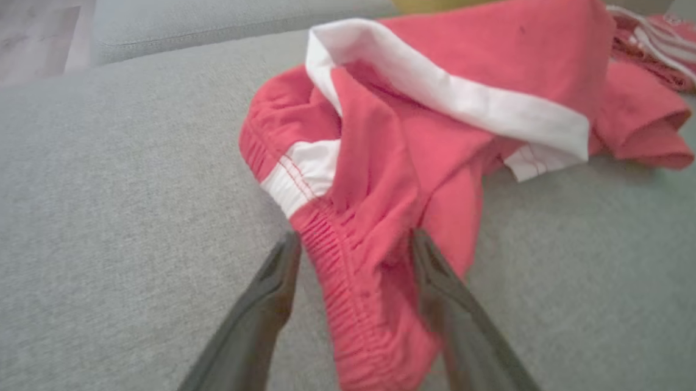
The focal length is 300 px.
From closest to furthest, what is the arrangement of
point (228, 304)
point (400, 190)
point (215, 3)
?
point (400, 190) → point (228, 304) → point (215, 3)

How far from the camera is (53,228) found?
0.484 ft

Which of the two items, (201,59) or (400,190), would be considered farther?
(201,59)

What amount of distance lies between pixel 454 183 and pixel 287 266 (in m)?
0.08

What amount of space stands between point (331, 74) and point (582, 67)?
0.399ft

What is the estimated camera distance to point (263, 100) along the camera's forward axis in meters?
0.13

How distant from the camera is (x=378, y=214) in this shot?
0.327 feet

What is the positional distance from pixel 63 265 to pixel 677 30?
0.52 metres

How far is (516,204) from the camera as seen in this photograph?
0.17 meters

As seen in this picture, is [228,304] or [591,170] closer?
[228,304]

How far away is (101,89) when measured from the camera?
0.25 m

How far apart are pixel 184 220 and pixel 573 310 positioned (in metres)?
0.20

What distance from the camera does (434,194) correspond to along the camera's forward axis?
0.12 metres

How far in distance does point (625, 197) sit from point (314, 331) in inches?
8.01

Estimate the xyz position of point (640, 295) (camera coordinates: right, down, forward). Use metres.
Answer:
(0.150, 0.051, 0.141)

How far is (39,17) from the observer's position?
5.079 feet

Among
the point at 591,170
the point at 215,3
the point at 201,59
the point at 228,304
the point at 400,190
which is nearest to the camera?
the point at 400,190

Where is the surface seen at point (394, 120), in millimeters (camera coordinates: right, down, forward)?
(16, -26, 104)

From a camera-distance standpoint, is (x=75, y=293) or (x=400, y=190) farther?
(x=75, y=293)

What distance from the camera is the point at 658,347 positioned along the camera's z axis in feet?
0.42

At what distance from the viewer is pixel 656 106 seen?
0.17 meters

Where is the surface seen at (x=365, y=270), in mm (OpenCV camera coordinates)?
(6, 23, 92)

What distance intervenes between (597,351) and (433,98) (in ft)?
0.46
